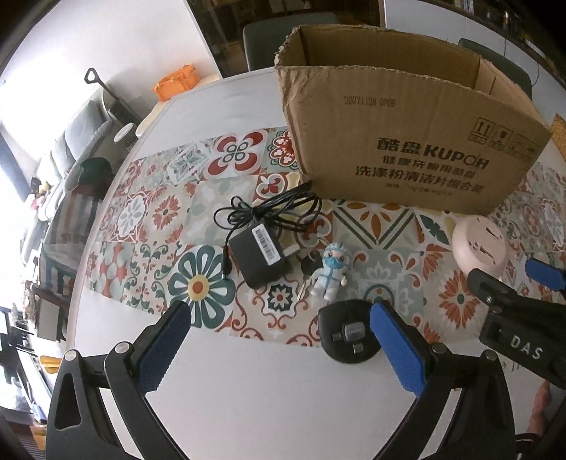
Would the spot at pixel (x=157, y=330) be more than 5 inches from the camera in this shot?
No.

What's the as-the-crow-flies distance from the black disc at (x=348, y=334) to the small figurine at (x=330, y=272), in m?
0.055

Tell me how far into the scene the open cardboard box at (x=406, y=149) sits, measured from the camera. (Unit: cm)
13.4

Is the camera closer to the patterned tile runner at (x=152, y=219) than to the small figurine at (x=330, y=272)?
No.

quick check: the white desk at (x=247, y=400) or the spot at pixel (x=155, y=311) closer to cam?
white desk at (x=247, y=400)

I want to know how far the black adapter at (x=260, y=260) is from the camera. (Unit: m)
0.189

